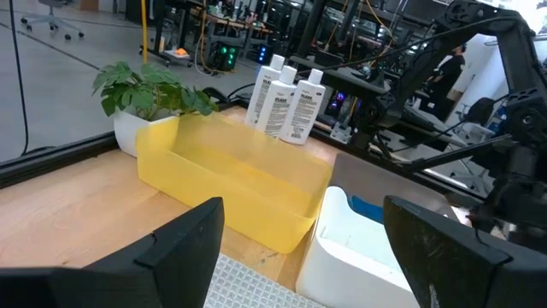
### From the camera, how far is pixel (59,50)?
317.7 centimeters

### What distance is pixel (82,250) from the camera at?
25.9 centimeters

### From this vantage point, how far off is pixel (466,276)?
6.6 centimeters

